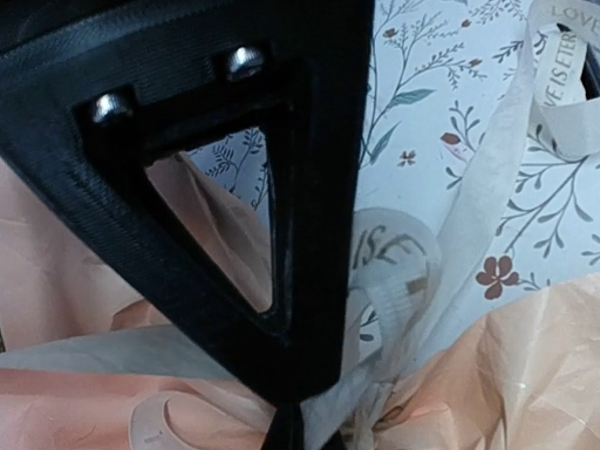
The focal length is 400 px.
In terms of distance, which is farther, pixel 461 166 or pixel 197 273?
pixel 461 166

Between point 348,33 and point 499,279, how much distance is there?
12.8 centimetres

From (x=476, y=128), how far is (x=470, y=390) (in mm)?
139

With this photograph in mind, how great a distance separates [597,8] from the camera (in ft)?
0.53

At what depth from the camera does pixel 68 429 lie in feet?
0.47

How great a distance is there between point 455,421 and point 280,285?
7.4cm

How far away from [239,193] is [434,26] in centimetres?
17.8

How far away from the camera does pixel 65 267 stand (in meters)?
0.16

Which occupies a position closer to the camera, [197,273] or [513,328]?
[197,273]

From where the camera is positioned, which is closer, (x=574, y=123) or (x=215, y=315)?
(x=215, y=315)

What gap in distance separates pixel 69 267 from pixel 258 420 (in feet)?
0.34

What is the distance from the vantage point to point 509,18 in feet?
0.70

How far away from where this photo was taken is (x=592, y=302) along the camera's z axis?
81mm

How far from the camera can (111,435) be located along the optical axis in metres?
0.14

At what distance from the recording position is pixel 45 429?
146 mm

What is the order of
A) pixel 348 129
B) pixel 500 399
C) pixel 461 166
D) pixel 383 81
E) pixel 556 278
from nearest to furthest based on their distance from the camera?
pixel 348 129, pixel 500 399, pixel 556 278, pixel 461 166, pixel 383 81

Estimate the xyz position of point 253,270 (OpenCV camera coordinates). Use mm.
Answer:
(-15, 14, 126)

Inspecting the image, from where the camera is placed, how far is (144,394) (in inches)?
5.49

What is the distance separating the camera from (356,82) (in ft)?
0.21

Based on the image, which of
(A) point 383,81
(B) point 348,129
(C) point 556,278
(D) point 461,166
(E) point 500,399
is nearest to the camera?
(B) point 348,129

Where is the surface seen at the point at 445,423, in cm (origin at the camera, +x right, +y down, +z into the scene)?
(4.4, 6.0, 10.4)

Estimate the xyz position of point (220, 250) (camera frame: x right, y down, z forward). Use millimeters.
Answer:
(-28, 9, 137)
